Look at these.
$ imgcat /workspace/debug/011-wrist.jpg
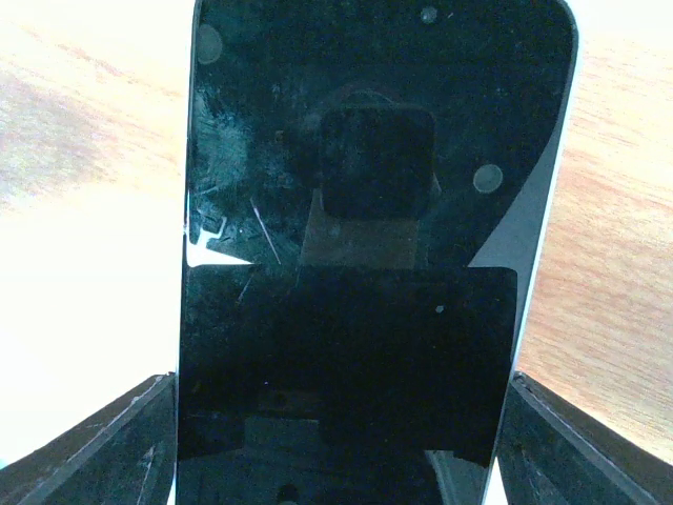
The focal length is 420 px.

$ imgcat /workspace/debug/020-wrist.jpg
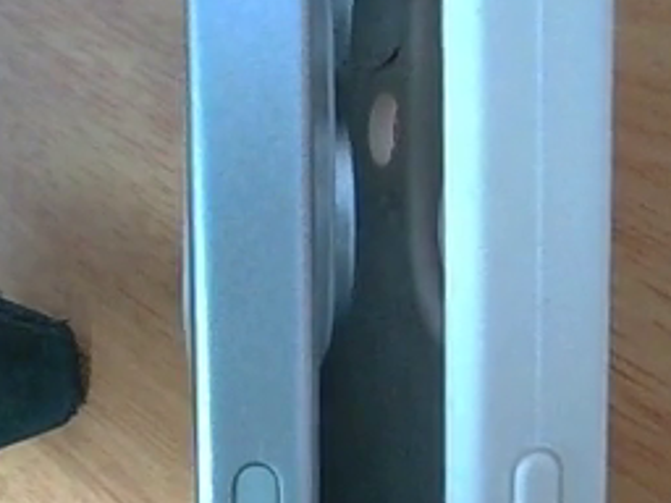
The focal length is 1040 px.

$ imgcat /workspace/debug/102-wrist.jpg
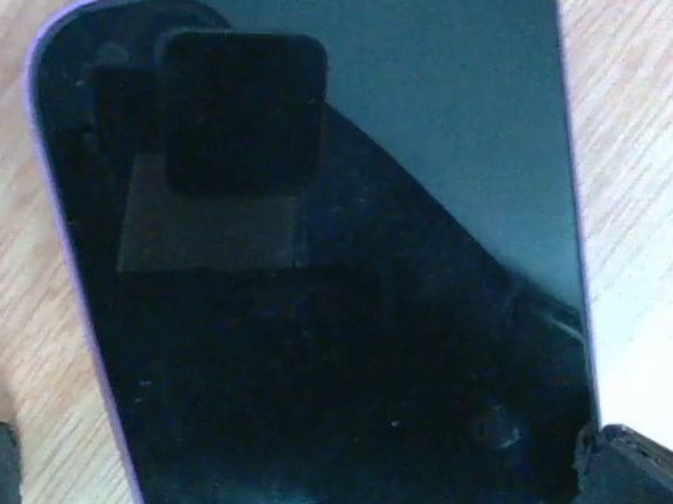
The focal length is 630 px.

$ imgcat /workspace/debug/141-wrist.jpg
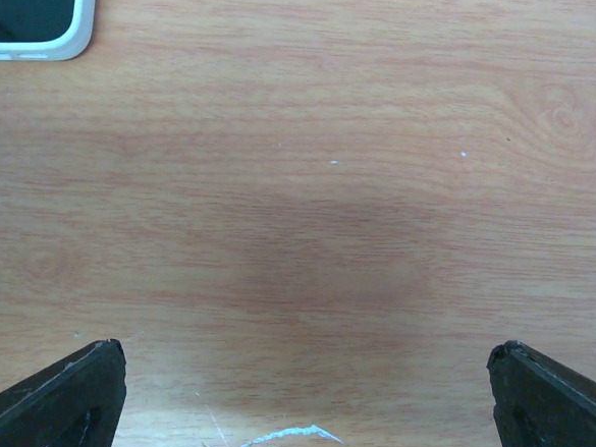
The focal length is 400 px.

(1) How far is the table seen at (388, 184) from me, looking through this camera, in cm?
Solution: about 17.1 cm
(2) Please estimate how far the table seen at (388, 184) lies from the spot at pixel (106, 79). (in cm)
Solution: about 13.2 cm
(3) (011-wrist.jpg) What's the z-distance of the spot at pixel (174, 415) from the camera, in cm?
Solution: about 9.1 cm
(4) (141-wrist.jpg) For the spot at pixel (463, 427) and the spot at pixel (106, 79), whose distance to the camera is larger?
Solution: the spot at pixel (106, 79)
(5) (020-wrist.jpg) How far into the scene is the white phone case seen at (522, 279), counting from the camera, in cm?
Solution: about 6.8 cm
